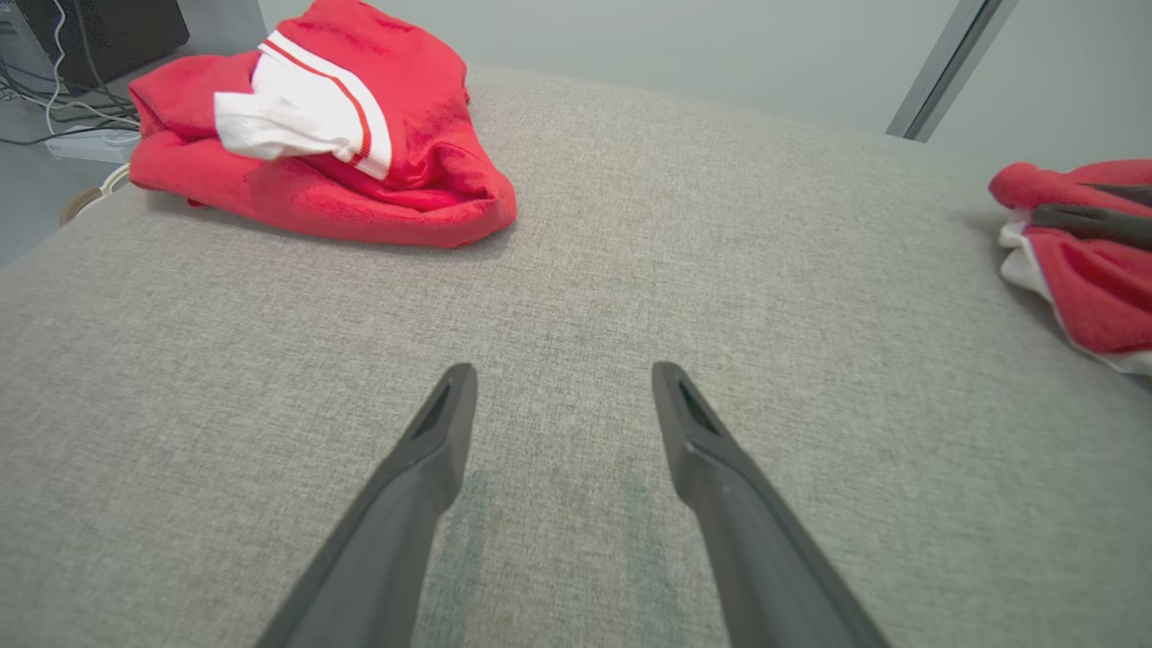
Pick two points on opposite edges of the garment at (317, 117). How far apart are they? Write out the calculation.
Real span ≈ 18.4 cm
Opposite edges: (136, 105), (472, 129)
Apparent span = √((472 - 136)² + (129 - 105)²) = 337 px
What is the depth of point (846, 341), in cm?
17.1
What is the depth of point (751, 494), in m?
0.068
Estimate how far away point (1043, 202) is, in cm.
20.5
